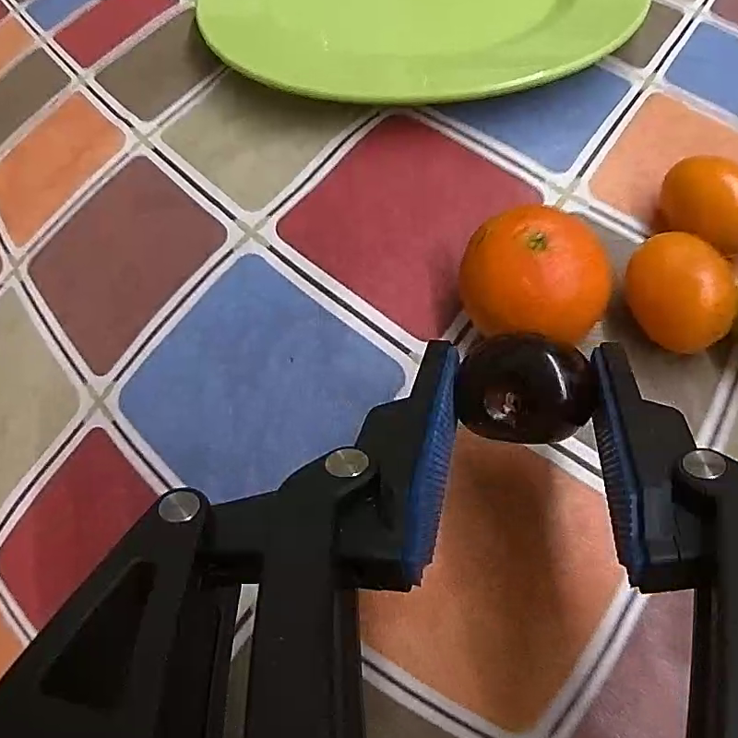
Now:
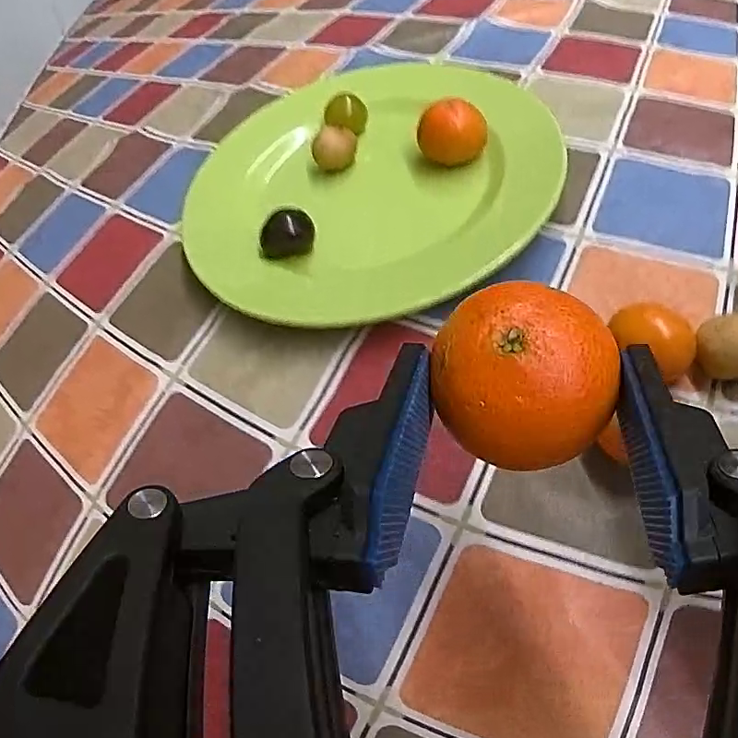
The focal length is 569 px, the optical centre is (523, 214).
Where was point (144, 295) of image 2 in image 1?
[140, 55]
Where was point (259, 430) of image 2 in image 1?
[220, 208]
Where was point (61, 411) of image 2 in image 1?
[13, 166]
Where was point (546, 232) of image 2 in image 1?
[612, 67]
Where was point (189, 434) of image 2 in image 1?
[141, 202]
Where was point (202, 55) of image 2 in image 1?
out of view
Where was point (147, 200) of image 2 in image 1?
out of view
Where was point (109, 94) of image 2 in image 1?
out of view
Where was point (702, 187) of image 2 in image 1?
out of view
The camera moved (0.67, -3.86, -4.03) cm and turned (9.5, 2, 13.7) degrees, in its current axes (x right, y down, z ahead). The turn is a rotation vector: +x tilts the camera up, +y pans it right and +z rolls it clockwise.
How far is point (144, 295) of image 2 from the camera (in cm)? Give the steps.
Same point in image 1: (140, 55)
Lens distortion: too large to triangulate
Depth by eye ≈ 26.4 cm
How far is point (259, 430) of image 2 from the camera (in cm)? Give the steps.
Same point in image 1: (220, 208)
Lens distortion: too large to triangulate
Depth by eye ≈ 20.9 cm
